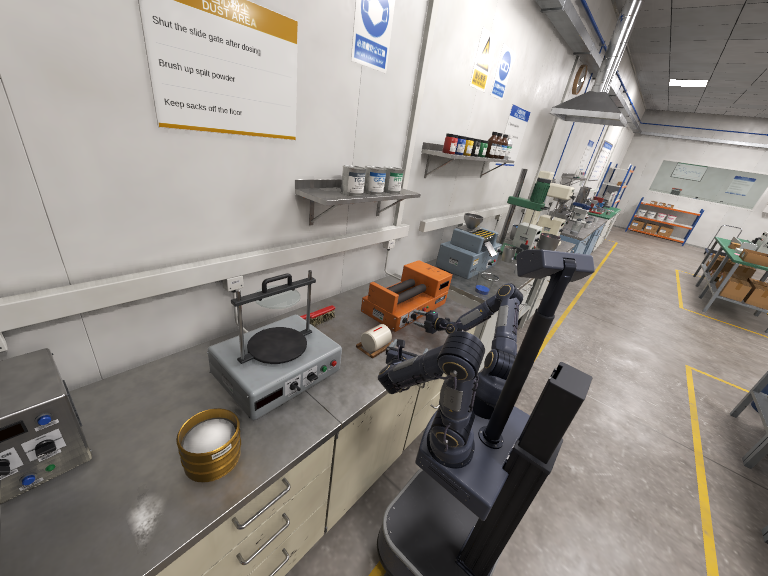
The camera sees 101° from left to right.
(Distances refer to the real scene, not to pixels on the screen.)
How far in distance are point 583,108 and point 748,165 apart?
9804 millimetres

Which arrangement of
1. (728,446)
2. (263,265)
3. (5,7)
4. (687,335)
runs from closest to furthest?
(5,7) → (263,265) → (728,446) → (687,335)

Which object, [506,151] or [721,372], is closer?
[506,151]

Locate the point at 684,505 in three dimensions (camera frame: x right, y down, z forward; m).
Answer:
(1.865, 1.350, 1.953)

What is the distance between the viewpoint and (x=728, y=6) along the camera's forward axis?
3.347 m

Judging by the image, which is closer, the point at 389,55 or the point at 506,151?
the point at 389,55

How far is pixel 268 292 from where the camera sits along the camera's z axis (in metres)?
1.076

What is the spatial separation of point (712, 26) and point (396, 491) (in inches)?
244.04

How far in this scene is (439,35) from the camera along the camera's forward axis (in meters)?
1.729

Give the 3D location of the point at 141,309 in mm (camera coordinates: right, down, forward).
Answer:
(-876, 78, 1137)

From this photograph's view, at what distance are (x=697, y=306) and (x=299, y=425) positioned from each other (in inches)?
262.90

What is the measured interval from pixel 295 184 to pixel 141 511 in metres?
1.216

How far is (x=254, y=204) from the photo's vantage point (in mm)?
1305

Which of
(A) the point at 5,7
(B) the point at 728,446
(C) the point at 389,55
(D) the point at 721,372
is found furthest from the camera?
(D) the point at 721,372

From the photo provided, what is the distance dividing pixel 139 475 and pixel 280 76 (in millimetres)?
1374

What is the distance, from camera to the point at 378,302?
5.495 feet

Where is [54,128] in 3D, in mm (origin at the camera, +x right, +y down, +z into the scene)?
(-851, -412, 813)

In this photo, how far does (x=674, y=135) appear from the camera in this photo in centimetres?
914.6

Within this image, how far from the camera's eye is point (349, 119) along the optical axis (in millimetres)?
1497

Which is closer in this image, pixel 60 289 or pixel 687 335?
pixel 60 289

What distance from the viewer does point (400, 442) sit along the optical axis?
1775mm

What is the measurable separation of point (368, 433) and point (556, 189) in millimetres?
3383

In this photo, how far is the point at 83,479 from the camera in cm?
83.4
